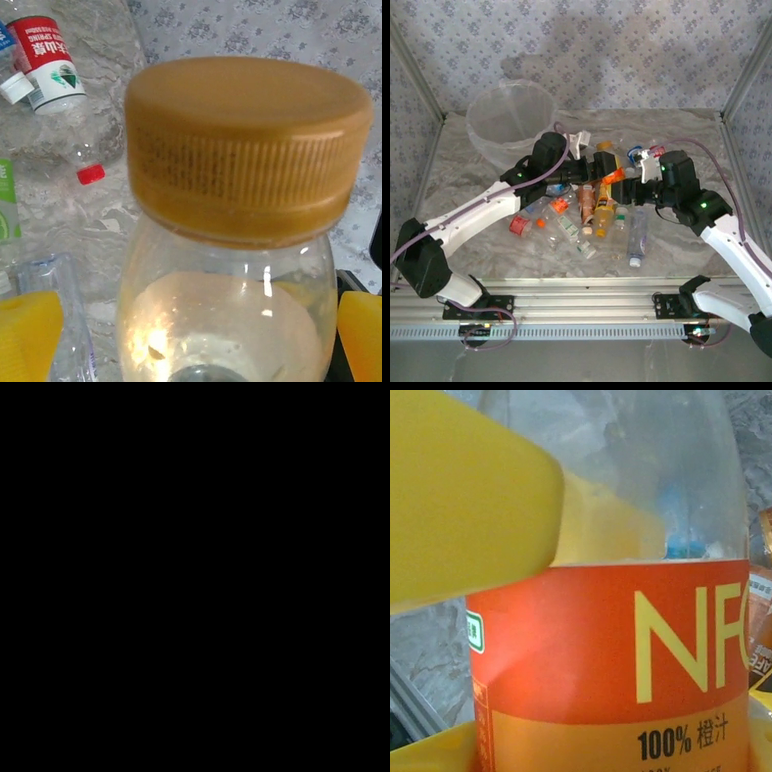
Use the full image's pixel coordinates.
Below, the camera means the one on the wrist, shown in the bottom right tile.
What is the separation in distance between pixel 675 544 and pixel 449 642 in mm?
560

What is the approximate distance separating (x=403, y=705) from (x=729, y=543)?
60.9cm

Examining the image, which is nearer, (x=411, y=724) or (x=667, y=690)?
(x=667, y=690)

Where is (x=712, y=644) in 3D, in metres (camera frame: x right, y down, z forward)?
(0.021, 0.010, 0.061)

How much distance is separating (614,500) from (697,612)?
0.022 metres

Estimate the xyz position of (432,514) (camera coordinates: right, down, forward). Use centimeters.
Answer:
(-1.5, -0.7, 4.1)

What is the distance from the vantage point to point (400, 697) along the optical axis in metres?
0.592

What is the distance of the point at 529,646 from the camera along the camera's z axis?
5.9 cm

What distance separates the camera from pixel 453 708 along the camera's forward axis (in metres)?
0.516

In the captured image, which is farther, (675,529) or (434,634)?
(434,634)

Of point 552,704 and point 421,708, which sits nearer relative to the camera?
point 552,704

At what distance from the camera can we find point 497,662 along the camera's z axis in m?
0.064

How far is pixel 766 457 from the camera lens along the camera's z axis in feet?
1.336

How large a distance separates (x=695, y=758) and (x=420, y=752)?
5.2 centimetres

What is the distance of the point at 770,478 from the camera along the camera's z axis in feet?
1.291

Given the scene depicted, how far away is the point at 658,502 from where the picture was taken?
6.4cm

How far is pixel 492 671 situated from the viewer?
6.5 cm
